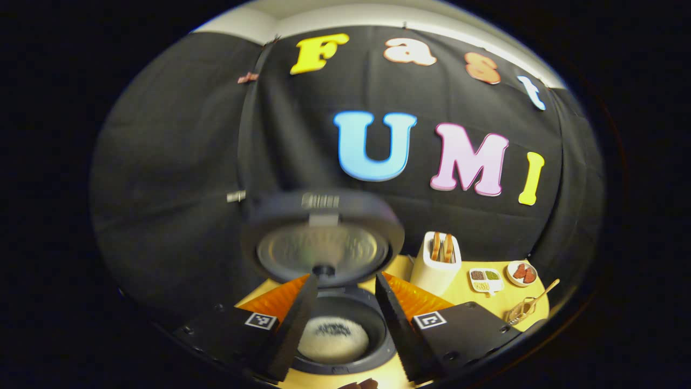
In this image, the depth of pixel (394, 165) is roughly 676 millimetres.
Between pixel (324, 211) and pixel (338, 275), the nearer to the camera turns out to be pixel (324, 211).
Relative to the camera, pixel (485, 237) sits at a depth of 633 millimetres.
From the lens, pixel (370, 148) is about 681 millimetres away.
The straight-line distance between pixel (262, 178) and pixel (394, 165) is 637 millimetres.
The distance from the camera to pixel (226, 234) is 696 millimetres.
